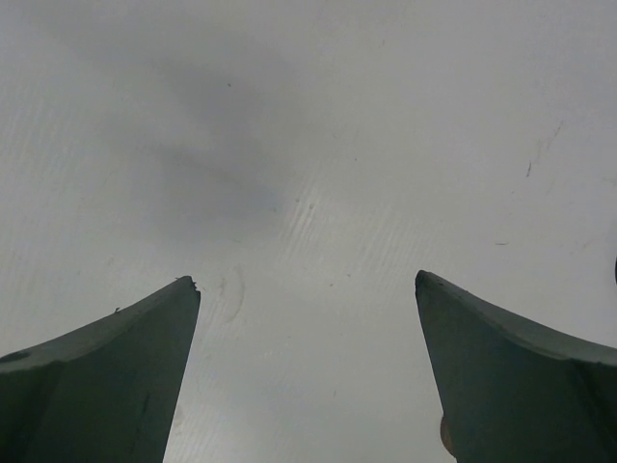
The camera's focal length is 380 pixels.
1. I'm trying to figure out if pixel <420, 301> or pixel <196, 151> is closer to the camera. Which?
Pixel <420, 301> is nearer the lens.
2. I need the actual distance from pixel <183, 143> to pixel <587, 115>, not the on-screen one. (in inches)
I get 13.4 inches.
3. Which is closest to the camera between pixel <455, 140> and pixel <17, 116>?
Pixel <17, 116> is the nearer one.
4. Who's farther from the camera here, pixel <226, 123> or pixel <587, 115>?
Pixel <587, 115> is more distant.
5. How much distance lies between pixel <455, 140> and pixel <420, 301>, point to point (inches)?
They're about 8.0 inches apart.
